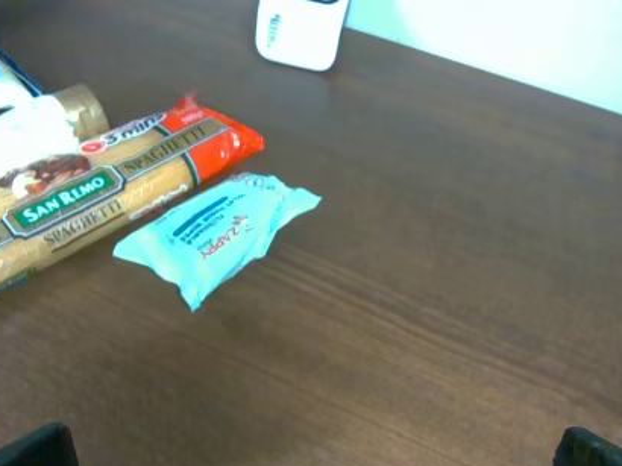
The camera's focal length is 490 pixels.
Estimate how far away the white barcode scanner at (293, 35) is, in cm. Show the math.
Actual size ≈ 9.1 cm
Endpoints: (257, 35), (340, 35)
Apparent size = 340 − 257 = 83 px
Depth = focal length × actual size / apparent size = 490 × 9.1 / 83 = 53.7 cm
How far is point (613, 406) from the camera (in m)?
0.320
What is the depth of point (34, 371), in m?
0.286
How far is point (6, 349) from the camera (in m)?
0.293
